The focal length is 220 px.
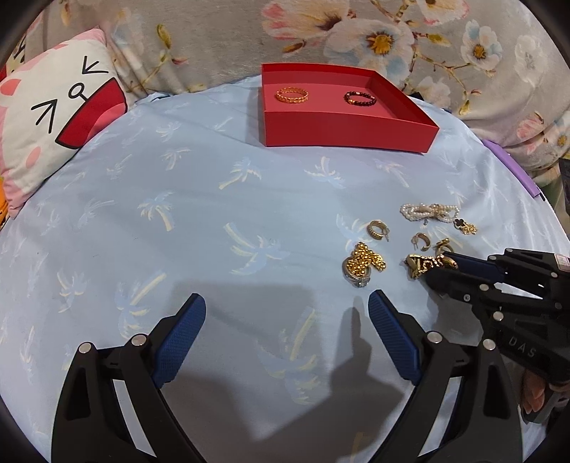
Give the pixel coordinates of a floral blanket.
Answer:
(392, 36)

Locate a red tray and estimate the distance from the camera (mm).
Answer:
[342, 130], 234 mm

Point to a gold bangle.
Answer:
(291,95)

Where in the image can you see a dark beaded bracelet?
(360, 98)

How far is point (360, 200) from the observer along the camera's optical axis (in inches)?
7.62

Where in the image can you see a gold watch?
(425, 265)

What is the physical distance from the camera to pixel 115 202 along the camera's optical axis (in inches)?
6.88

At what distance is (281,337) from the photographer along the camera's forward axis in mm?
113

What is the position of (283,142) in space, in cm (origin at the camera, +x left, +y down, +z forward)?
(0.3, -10.5, 24.5)

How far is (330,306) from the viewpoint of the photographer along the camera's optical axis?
127 millimetres

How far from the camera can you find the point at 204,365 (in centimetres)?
9.8

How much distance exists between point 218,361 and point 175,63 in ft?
1.82

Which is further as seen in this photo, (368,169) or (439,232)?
(368,169)

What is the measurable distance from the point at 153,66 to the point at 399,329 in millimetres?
612

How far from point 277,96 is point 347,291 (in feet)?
1.11

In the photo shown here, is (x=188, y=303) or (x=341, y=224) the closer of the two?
(x=188, y=303)

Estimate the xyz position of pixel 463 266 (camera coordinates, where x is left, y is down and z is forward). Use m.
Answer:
(-0.135, 0.026, 0.124)

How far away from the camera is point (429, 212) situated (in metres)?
0.18

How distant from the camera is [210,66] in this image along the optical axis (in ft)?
1.22

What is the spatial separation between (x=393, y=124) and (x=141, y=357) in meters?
0.31

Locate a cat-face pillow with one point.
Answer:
(53, 117)

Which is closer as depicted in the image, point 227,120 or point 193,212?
point 193,212

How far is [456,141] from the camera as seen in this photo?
0.32m
